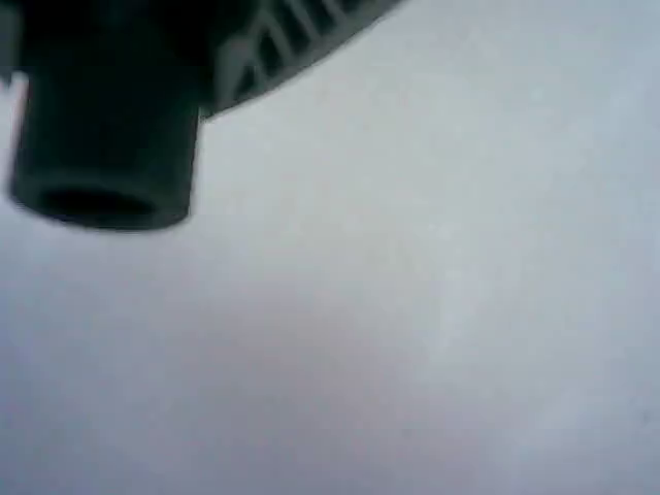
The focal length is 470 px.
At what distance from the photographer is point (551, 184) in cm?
16.2

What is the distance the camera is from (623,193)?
16.2 centimetres

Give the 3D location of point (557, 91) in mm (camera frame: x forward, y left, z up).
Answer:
(152, -75, 48)

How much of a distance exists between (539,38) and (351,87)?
60 mm

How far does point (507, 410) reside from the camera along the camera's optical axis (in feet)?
0.647

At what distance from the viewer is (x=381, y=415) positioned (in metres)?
0.200

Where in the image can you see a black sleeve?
[103, 133]

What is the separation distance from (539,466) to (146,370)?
0.175 metres

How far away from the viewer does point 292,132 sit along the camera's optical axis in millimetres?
159

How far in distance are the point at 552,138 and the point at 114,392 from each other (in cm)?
19.8

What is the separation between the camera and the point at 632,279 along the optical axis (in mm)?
174

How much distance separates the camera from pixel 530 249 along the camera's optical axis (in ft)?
0.562

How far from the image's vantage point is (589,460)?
0.673 ft

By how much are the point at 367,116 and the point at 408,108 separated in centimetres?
1.4

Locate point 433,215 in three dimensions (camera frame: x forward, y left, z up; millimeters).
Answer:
(168, -39, 9)
